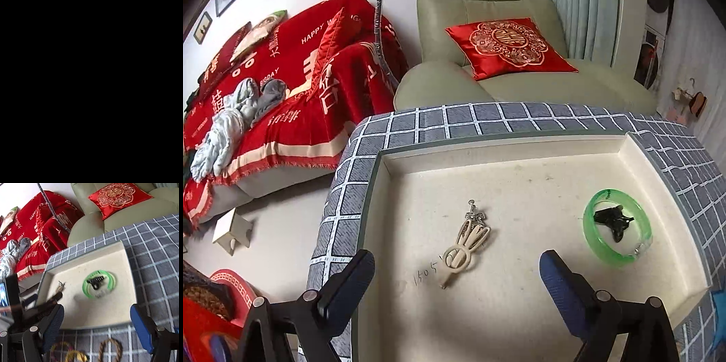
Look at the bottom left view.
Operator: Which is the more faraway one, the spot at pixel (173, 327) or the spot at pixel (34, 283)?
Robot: the spot at pixel (34, 283)
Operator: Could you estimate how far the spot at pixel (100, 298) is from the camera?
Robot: around 0.246 m
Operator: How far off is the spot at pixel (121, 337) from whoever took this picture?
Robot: around 0.174 m
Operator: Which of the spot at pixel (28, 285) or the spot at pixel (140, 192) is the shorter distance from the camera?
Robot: the spot at pixel (140, 192)
